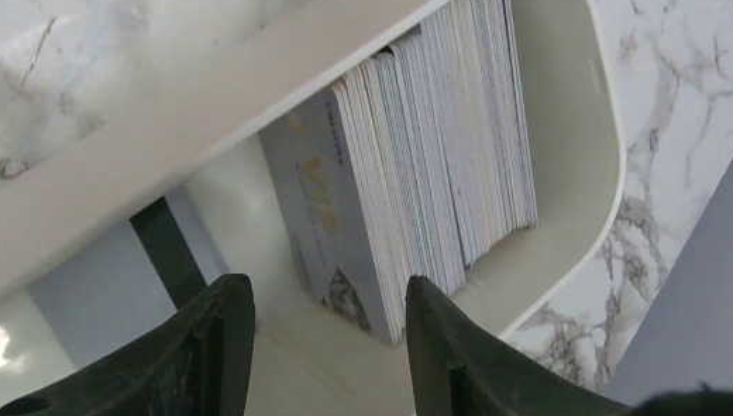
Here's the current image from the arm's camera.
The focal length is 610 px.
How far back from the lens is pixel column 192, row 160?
Approx. 12.0 cm
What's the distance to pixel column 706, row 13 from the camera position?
Approx. 34.6 cm
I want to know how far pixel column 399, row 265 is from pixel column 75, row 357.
Approx. 10.6 cm
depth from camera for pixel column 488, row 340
Approx. 9.6 cm
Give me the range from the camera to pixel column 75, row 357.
Approx. 18.9 cm
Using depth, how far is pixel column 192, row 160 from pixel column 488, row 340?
Approx. 6.6 cm
